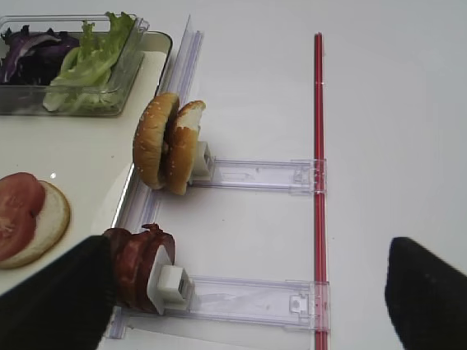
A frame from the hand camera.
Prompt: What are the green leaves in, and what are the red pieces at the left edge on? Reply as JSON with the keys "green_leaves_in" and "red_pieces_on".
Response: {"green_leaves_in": "clear container", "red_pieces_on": "pale round base"}

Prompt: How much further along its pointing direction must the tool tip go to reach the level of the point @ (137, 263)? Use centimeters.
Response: The fingertips would draw level with the point @ (137, 263) after a forward move of 14.8 centimeters.

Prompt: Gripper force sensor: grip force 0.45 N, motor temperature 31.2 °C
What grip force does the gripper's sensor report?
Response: The reported grip force is 0.45 N.

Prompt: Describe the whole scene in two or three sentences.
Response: A white work surface holds clear plastic strips and a long thin red rod, with food items grouped on the left side. There are bun pieces, a dark reddish-brown item, a clear container of leafy greens, and red pieces on a pale round base. Dark, blurry shapes appear at the lower left and lower right edges of the view.

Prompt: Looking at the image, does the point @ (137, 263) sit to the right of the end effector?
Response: no

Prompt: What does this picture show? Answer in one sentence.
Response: It shows burger-style food items, including bun pieces and leafy greens, beside clear plastic strips on a white surface.

